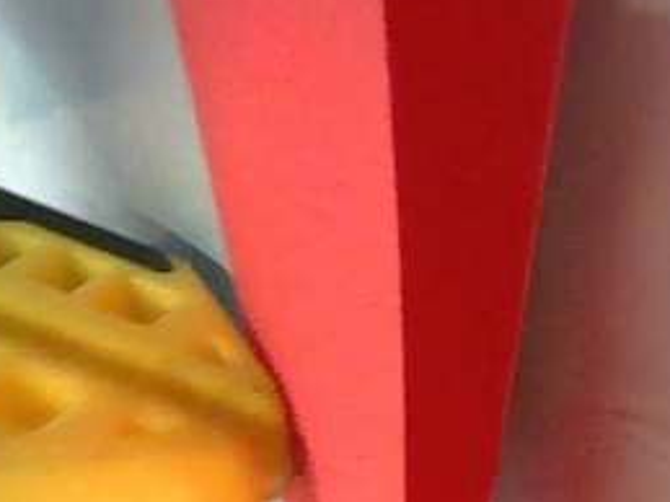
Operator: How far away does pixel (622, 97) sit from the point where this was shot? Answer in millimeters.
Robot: about 81 mm
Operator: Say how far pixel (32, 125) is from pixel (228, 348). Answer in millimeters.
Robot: about 111 mm
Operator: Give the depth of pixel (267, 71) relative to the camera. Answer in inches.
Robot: about 4.2 in
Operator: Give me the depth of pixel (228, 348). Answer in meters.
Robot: about 0.139 m
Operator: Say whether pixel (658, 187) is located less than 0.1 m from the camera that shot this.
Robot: yes
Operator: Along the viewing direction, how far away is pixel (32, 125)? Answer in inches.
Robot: about 9.0 in
